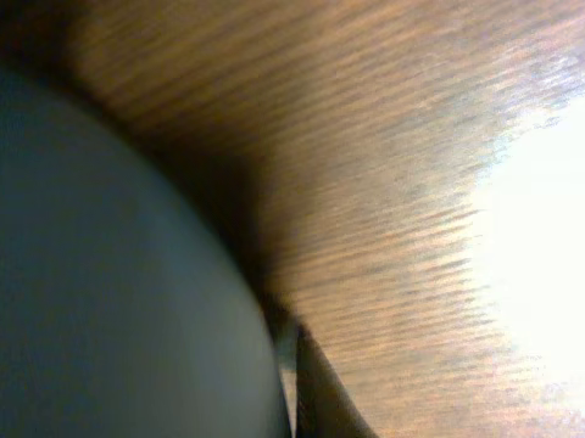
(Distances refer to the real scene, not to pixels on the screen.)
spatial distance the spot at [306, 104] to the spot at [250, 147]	1.4 centimeters
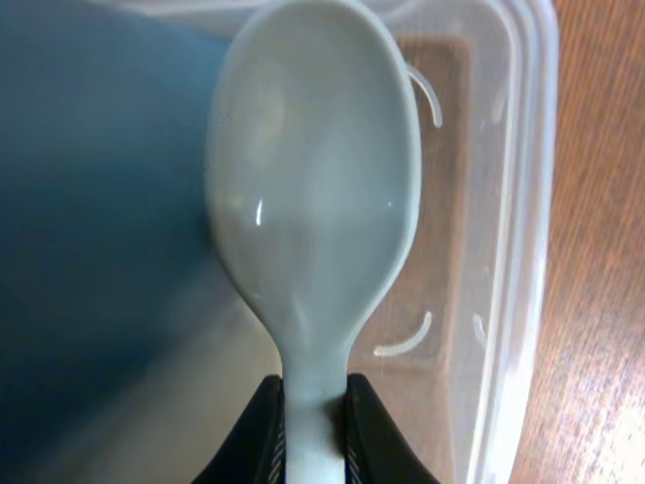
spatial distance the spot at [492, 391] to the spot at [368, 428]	18.4 centimeters
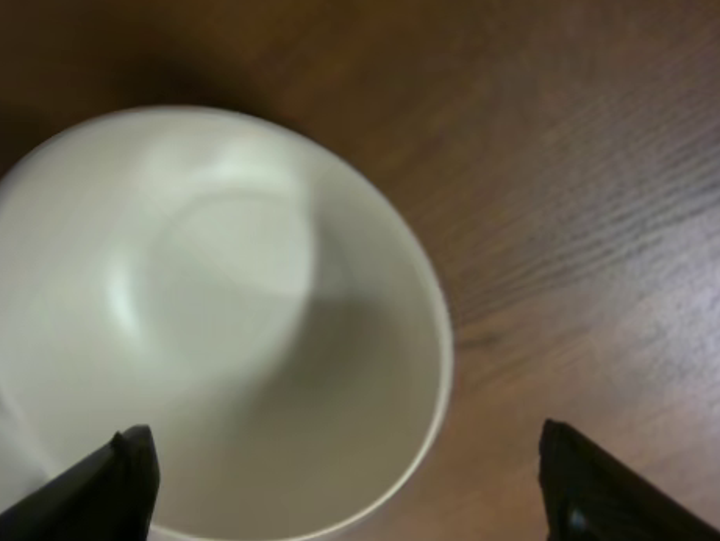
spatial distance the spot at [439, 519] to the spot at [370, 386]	10.0 centimeters
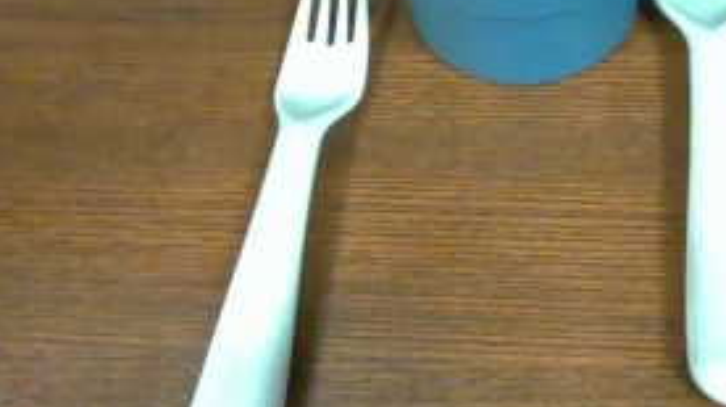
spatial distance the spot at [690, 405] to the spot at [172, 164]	15.6 centimeters
